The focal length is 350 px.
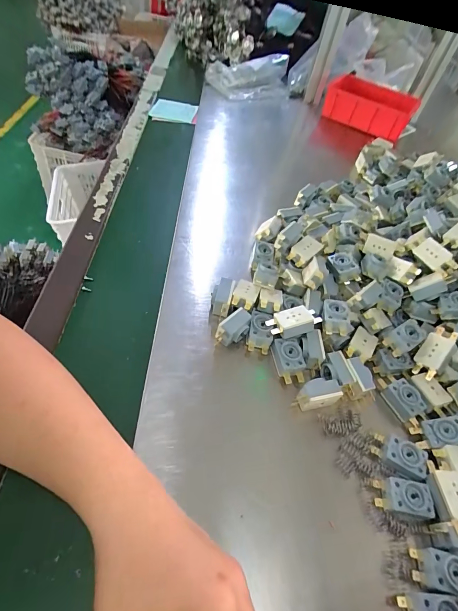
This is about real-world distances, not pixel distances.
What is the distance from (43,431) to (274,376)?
219 millimetres

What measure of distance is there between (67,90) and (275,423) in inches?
58.22

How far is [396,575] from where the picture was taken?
0.279 metres

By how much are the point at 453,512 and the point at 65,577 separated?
309 mm

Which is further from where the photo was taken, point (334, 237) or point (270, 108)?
point (270, 108)

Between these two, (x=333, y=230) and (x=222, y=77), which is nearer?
(x=333, y=230)

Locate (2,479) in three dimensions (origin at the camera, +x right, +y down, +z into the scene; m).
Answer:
(-0.187, 0.144, 0.287)

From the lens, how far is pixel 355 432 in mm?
339

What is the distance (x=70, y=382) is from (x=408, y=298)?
38.8 cm

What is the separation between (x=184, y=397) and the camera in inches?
13.18

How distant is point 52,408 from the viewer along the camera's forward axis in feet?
0.856

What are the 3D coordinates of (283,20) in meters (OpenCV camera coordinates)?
(0.158, -0.833, 1.011)

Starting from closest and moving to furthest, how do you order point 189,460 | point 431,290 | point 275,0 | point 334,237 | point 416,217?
1. point 189,460
2. point 431,290
3. point 334,237
4. point 416,217
5. point 275,0

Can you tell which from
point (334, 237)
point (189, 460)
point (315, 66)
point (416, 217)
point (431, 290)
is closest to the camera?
point (189, 460)

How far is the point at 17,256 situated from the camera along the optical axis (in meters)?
0.913

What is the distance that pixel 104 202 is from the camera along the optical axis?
0.537m

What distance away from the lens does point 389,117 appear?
78.7 cm

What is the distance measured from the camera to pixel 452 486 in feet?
0.975

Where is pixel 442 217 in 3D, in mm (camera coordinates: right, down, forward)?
(288, -119, 468)

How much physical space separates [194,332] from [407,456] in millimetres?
240

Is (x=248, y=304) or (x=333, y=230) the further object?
(x=333, y=230)

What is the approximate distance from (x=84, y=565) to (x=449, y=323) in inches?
17.20

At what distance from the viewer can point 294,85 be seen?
92.5 centimetres
